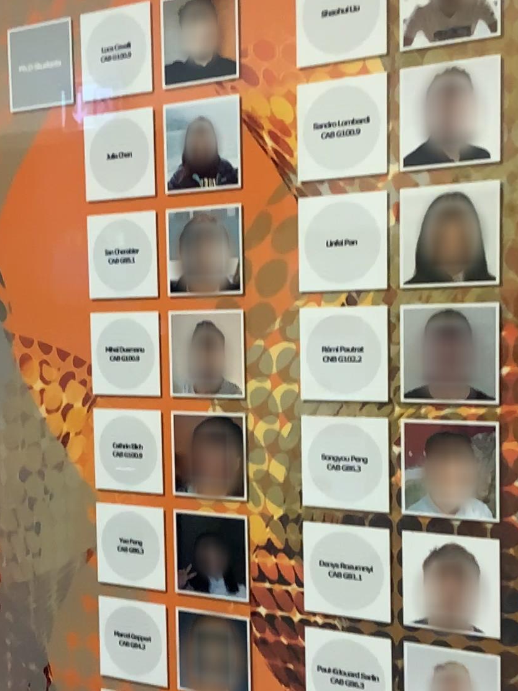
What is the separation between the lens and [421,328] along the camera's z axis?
2.51 ft

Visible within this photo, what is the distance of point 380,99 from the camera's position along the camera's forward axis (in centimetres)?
77

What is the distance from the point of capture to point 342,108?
31.1 inches

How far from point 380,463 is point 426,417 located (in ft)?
0.18

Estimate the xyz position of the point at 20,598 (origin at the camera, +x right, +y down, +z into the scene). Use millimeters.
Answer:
(-234, 249, 963)

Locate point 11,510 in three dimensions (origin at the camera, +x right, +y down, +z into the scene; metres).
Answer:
(-0.24, 0.16, 0.96)

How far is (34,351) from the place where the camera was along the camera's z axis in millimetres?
938

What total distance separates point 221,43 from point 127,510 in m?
0.41

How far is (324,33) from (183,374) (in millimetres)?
303

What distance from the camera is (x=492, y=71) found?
73 centimetres

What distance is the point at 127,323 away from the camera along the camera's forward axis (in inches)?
35.0

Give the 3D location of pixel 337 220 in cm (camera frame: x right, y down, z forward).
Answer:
(6, -10, 79)

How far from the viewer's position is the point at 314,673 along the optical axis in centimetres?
82

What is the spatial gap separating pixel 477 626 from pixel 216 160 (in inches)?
16.9

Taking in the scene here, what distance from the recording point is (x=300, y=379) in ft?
2.66

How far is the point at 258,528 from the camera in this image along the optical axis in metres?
0.84
